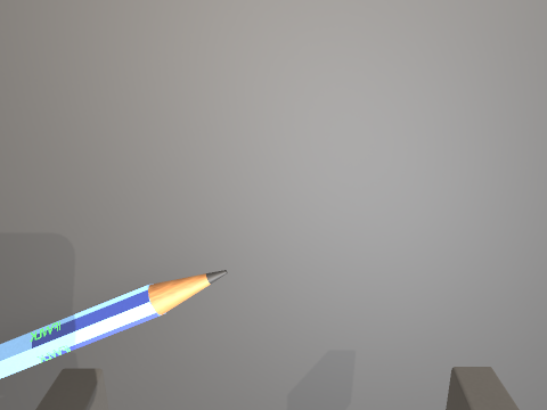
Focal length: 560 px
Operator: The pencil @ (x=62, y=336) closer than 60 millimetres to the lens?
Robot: No.
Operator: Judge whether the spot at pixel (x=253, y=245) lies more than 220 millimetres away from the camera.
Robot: No.
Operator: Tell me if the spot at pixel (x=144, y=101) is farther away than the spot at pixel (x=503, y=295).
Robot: No.
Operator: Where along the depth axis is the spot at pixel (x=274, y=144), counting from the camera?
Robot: About 147 millimetres.
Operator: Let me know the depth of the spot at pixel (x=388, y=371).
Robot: About 181 millimetres.
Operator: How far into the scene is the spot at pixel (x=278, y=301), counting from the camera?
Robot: About 168 millimetres.
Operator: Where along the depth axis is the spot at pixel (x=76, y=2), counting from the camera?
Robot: About 131 millimetres.
